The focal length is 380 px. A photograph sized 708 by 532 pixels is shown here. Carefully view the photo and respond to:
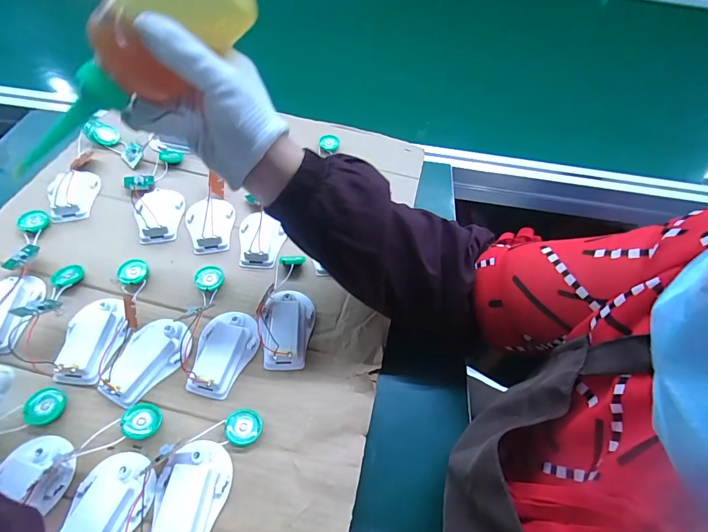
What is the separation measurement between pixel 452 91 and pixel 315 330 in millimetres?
1332

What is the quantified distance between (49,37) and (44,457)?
205.7cm

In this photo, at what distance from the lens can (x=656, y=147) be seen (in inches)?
55.59

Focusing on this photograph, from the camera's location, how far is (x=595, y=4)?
3.467 feet

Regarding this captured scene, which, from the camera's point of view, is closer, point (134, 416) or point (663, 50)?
point (134, 416)

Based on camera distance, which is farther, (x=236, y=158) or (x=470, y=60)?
(x=470, y=60)

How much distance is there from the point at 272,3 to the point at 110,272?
118.0cm

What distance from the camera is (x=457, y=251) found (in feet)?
1.055

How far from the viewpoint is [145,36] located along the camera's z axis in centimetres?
21.9

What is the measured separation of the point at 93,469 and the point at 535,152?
5.247 ft

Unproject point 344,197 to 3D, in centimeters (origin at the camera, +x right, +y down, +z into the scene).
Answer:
(-0.7, -5.0, 27.6)

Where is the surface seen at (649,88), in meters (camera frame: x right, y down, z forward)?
(0.989, -0.594, 1.271)

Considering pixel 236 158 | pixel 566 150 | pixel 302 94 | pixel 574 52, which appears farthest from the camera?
pixel 302 94

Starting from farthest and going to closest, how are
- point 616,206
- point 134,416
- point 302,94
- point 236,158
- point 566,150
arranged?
1. point 302,94
2. point 566,150
3. point 616,206
4. point 134,416
5. point 236,158

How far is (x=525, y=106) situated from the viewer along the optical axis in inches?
53.73

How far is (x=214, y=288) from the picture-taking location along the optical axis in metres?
0.377

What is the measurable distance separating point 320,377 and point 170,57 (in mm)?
266

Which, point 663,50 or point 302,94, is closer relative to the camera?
point 663,50

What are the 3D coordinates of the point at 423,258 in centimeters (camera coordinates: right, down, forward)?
(5.7, -0.6, 30.7)

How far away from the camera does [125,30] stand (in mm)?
216

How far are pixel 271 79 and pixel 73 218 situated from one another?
1.345 metres

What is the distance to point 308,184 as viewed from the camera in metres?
0.276

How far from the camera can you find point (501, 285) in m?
0.299
